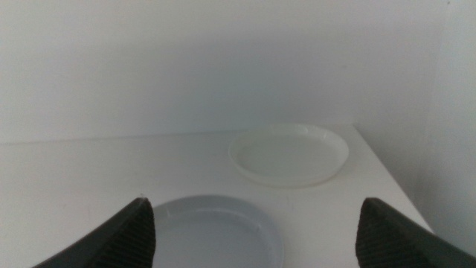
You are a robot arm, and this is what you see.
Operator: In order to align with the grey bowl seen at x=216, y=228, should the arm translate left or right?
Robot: left
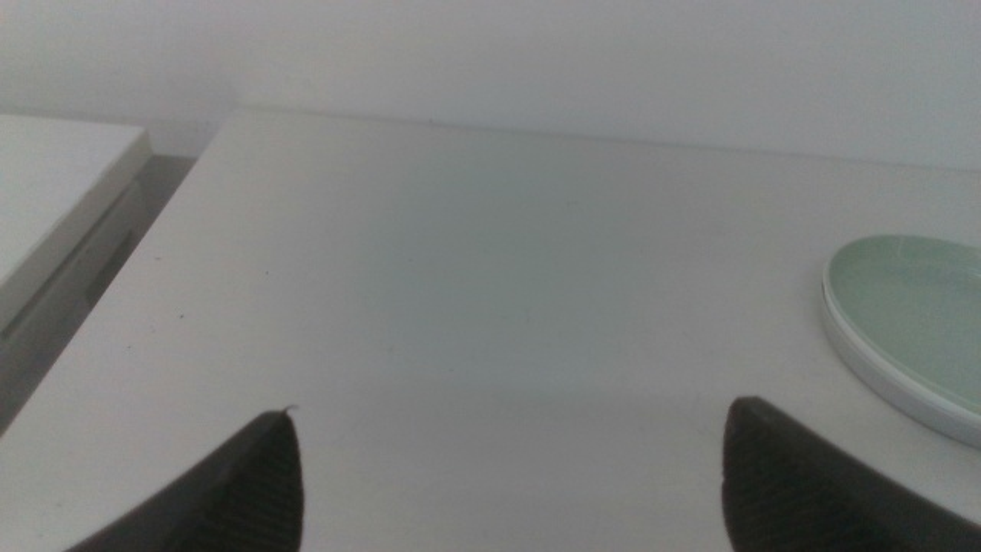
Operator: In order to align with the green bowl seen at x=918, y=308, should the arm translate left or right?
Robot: right
